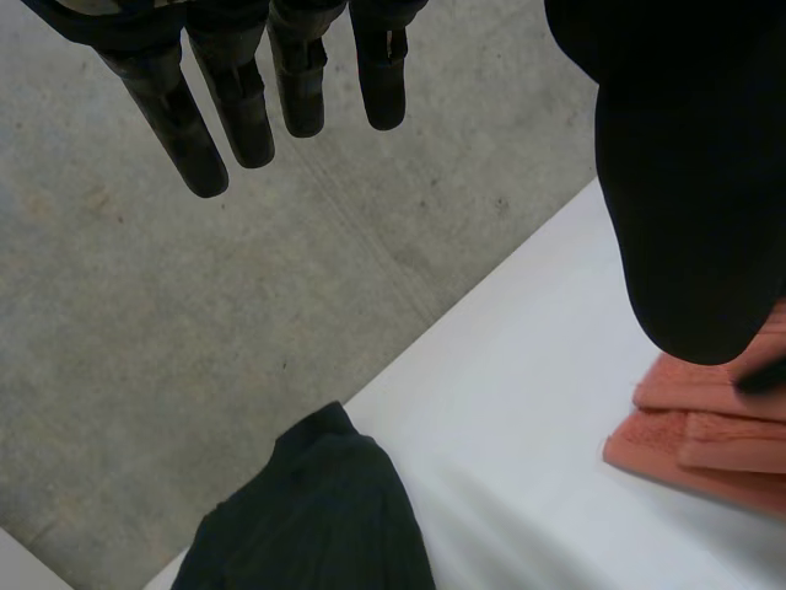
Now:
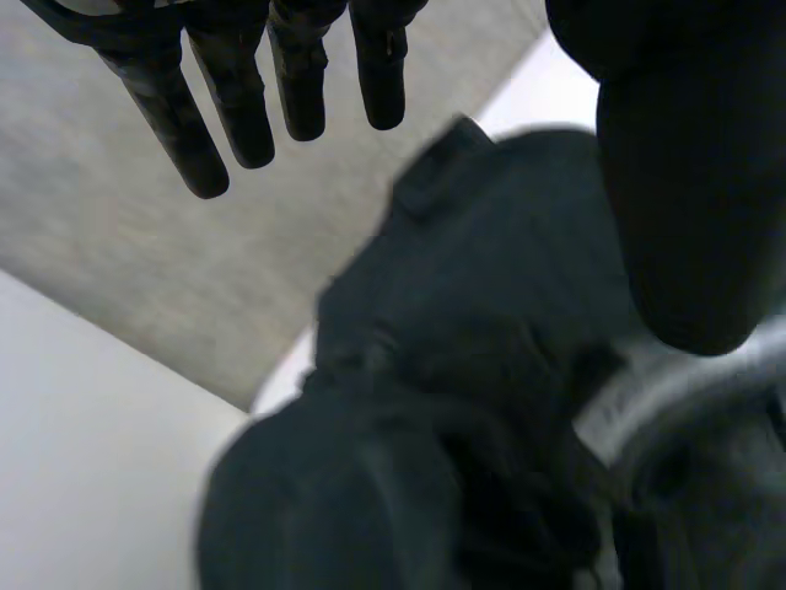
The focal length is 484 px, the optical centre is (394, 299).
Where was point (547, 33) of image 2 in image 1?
[434, 323]
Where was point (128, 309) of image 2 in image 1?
[33, 508]
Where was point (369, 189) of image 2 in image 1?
[270, 428]
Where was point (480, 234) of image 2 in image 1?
[307, 520]
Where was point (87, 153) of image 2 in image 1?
[42, 378]
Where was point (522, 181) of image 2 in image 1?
[345, 484]
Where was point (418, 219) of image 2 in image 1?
[288, 476]
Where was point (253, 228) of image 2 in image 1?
[164, 449]
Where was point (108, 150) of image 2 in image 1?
[60, 378]
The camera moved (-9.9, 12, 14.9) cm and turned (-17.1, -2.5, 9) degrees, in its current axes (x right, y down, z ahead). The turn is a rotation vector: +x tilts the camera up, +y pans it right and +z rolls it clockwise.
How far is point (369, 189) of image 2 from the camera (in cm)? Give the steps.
Same point in image 1: (270, 428)
Lens distortion: small
With the camera's turn undone = (270, 428) rotated by (17.1, 2.5, -9) degrees = (306, 296)
Shift in y = 296 - 189 = 107 px
Pixels from centre = 296 - 299 = -3 px
Depth = (focal length × move down - pixels from centre × move ahead) / shift = (484 × 12 - (-3) × 14.9) / 107 = (5808 - (-44.7)) / 107 = 5852.7 / 107 = 54.7 cm
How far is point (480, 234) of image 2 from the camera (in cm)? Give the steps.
Same point in image 1: (307, 520)
Lens distortion: small
With the camera's turn undone = (307, 520) rotated by (17.1, 2.5, -9) degrees = (357, 370)
Shift in y = 370 - 234 = 136 px
Pixels from centre = 370 - 299 = 71 px
Depth = (focal length × move down - pixels from centre × move ahead) / shift = (484 × 12 - 71 × 14.9) / 136 = (5808 - 1057.9) / 136 = 4750.1 / 136 = 34.9 cm
